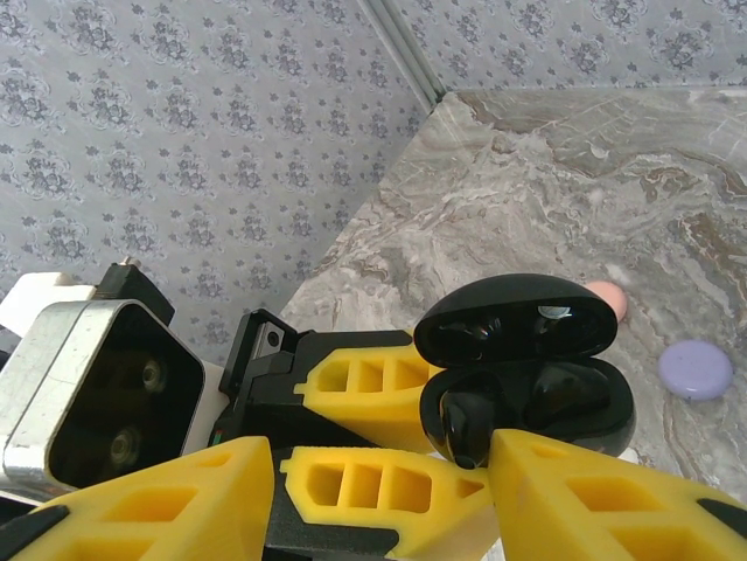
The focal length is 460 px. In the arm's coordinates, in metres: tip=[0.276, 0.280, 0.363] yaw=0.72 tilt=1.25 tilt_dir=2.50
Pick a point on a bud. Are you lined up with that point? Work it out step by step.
Bud: at (465, 427)
Where the gripper would land, going straight down: (443, 491)
Gap right in the picture ≈ 0.013 m
Gap up in the picture ≈ 0.009 m
Picture right, in the arm's axes = (cos(yaw), sin(yaw)) = (cos(0.72), sin(0.72)) = (0.752, 0.659)
Picture up, in the arm's axes = (-sin(yaw), cos(yaw)) = (-0.659, 0.752)
Move = gap right · picture right + gap up · picture up = 0.013 · (0.752, 0.659) + 0.009 · (-0.659, 0.752) = (0.004, 0.015) m
Target = tip + move = (0.276, 0.280) + (0.004, 0.015) = (0.280, 0.295) m
Distance to move = √(0.004² + 0.015²) = 0.016 m
Lined up (within 0.02 m)? 0.016 < 0.02, so yes
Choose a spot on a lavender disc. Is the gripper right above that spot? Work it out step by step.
Lavender disc: at (696, 369)
Where the gripper would land, going straight down: (443, 491)
Gap right in the picture ≈ 0.094 m
Gap up in the picture ≈ 0.148 m
Picture right, in the arm's axes = (cos(yaw), sin(yaw)) = (cos(0.72), sin(0.72)) = (0.752, 0.659)
Picture up, in the arm's axes = (-sin(yaw), cos(yaw)) = (-0.659, 0.752)
Move = gap right · picture right + gap up · picture up = 0.094 · (0.752, 0.659) + 0.148 · (-0.659, 0.752) = (-0.027, 0.173) m
Target = tip + move = (0.276, 0.280) + (-0.027, 0.173) = (0.249, 0.453) m
Distance to move = √((-0.027)² + 0.173²) = 0.175 m
Lined up (within 0.02 m)? 0.175 ≥ 0.02, so no
